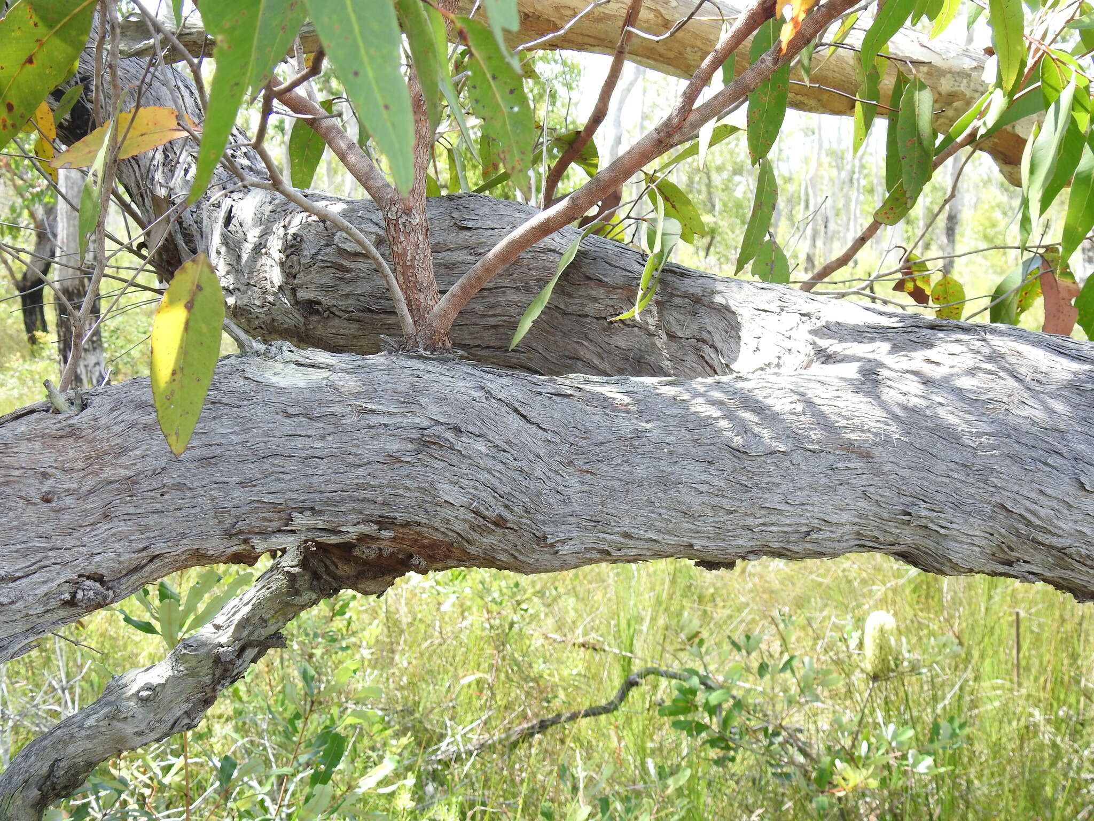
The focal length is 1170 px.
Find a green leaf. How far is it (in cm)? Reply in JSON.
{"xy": [186, 348], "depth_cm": 66.5}
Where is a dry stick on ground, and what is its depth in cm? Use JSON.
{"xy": [568, 715], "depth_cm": 135.7}
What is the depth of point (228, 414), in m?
0.75
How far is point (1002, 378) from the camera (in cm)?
83.0
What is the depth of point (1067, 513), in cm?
79.3
